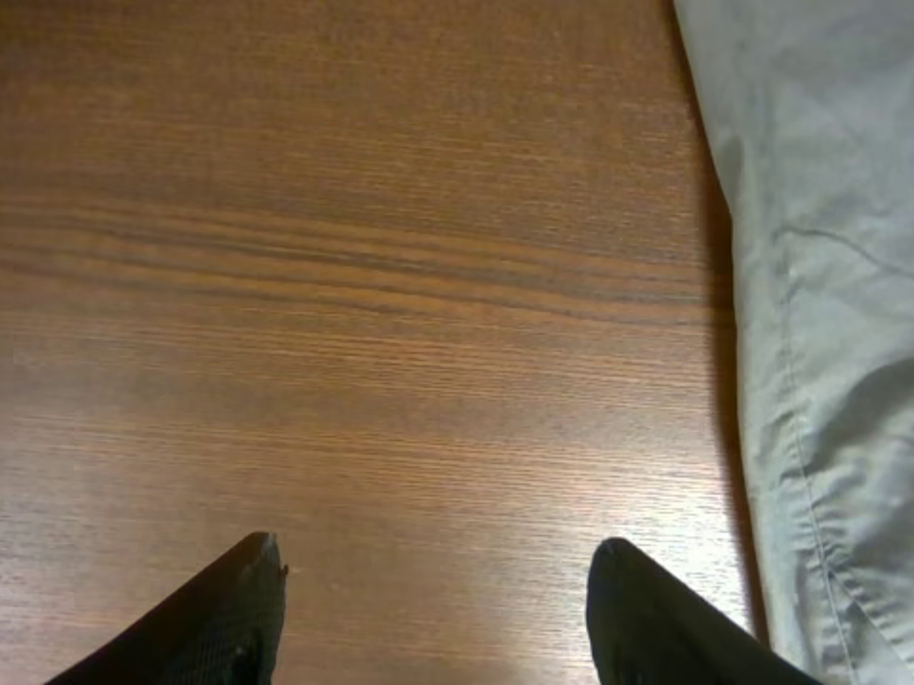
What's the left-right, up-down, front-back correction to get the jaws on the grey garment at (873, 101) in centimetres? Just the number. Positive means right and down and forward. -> 18.7, -5.6, 21.2
